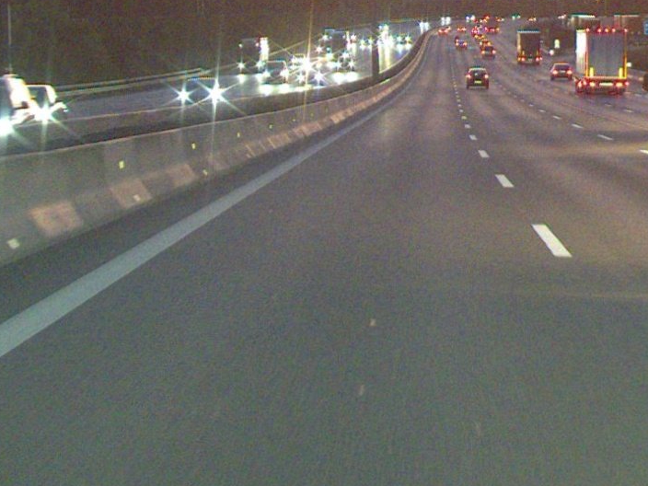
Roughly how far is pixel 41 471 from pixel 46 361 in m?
4.46

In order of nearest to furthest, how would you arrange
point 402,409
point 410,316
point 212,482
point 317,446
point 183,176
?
point 212,482
point 317,446
point 402,409
point 410,316
point 183,176

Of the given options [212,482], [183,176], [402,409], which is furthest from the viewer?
[183,176]

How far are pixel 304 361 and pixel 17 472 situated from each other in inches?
181

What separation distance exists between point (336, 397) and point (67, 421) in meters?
1.47

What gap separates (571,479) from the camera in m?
11.7

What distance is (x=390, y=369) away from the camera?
15908 mm

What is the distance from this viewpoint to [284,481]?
1158 centimetres

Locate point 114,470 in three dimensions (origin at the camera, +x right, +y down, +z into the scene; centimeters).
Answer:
(-78, 85, 1193)

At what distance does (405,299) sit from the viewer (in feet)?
67.2

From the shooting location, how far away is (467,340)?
17701mm

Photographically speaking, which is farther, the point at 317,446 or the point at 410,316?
the point at 410,316

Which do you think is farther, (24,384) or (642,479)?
(24,384)

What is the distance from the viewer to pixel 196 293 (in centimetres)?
2120

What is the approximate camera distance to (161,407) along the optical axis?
1415 centimetres

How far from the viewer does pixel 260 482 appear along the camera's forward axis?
11572 mm

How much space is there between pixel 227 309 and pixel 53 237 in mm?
7145

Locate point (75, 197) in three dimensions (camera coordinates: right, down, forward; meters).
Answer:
(-2.31, -0.42, 29.42)

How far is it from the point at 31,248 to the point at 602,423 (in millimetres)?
12244

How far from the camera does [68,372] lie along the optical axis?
15.8 meters

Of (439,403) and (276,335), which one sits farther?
(276,335)

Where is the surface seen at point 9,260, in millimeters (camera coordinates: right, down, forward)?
(-2387, 124, 24123)

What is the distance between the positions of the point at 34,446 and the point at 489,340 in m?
5.38
